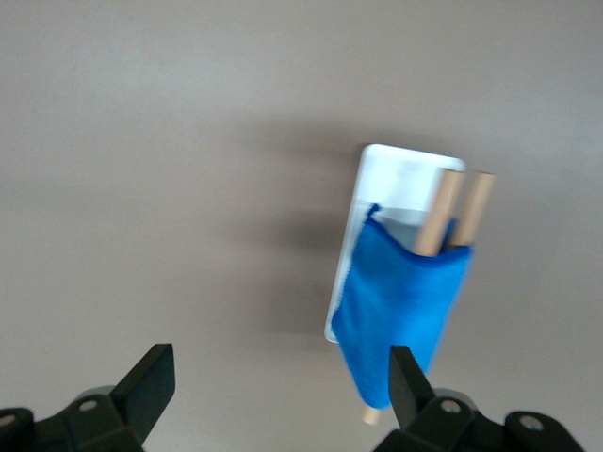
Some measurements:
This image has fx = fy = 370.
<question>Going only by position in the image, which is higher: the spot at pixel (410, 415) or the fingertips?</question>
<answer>In the image, the fingertips appear higher than the spot at pixel (410, 415).</answer>
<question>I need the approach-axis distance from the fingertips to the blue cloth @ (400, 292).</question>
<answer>5.2 in.</answer>
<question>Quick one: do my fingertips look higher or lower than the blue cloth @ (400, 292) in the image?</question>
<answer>The fingertips are lower in the image.</answer>
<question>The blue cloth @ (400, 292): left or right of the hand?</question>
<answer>It's right for the blue cloth @ (400, 292).</answer>
